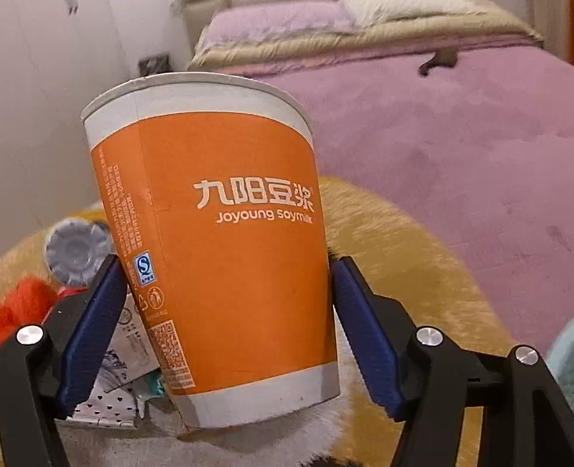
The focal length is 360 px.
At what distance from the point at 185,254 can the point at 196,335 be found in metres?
0.023

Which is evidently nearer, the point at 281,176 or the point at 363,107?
the point at 281,176

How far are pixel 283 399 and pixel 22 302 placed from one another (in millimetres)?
275

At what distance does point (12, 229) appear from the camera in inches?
43.38

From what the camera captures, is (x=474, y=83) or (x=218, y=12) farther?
(x=218, y=12)

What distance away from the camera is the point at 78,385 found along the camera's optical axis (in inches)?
2.69

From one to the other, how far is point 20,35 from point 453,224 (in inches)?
67.25

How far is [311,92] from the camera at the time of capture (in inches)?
46.74

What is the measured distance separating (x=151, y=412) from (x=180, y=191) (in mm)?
214

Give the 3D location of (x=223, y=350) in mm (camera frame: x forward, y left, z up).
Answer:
(95, 16, -33)

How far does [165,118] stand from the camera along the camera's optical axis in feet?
0.307

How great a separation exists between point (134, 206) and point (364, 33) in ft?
5.156

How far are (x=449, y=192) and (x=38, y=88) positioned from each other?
1.616 m

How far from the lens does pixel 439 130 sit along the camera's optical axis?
85.3cm

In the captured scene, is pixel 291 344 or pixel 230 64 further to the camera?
pixel 230 64

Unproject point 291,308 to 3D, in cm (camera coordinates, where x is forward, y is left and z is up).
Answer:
(10.3, -0.2, -2.1)

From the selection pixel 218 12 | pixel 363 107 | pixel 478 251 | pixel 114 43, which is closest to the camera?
pixel 478 251

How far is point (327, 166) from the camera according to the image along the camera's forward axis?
0.808 m

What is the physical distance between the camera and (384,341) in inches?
3.28

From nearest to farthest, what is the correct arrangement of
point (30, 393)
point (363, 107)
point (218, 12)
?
point (30, 393), point (363, 107), point (218, 12)

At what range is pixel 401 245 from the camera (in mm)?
314

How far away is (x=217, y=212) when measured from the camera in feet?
0.317

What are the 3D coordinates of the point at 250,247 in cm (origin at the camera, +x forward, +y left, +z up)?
(9.9, 1.0, -0.4)
